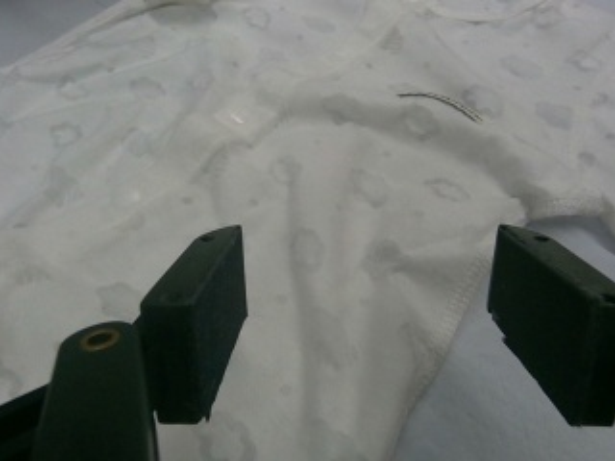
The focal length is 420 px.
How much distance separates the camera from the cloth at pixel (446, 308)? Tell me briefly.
The depth of the cloth at pixel (446, 308) is 13.3 cm.
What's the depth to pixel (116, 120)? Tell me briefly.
In this image, the depth of pixel (116, 120) is roughly 19.4 cm.
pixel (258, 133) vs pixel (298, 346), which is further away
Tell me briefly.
Of pixel (258, 133) and pixel (298, 346), the more distant from the viewpoint is pixel (258, 133).
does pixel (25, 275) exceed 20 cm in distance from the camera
no
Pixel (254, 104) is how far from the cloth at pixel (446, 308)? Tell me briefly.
distance from the cloth at pixel (446, 308) to pixel (254, 104) is roughly 12.1 cm
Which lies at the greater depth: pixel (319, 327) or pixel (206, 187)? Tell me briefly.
Between pixel (319, 327) and pixel (206, 187), the object deeper in the scene is pixel (206, 187).
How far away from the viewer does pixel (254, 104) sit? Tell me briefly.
The camera is separated from pixel (254, 104) by 18.9 cm.
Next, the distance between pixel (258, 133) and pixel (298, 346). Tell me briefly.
The distance of pixel (258, 133) from pixel (298, 346) is about 9.5 cm.
